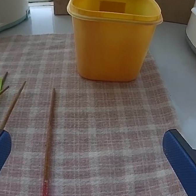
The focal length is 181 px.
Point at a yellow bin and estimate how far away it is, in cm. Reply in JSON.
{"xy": [113, 36], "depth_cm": 25.2}
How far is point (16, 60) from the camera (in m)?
0.36
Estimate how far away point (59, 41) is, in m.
0.42
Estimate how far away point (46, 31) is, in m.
0.45
